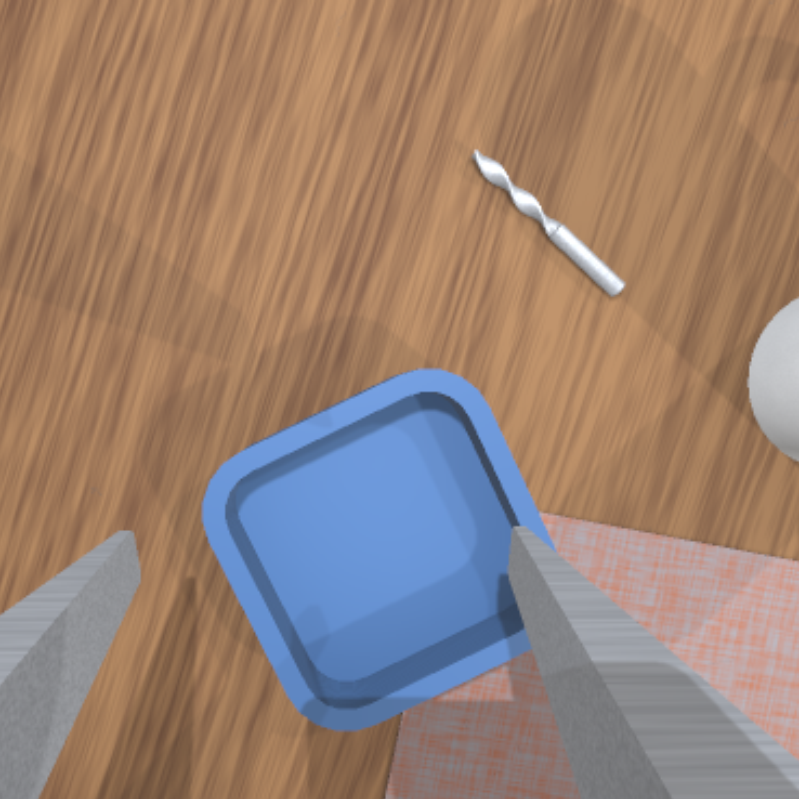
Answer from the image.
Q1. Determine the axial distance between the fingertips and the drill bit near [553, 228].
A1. about 9.1 cm

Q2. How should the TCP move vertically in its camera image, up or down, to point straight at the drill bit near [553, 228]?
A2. up

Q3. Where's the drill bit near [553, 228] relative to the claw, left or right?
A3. right

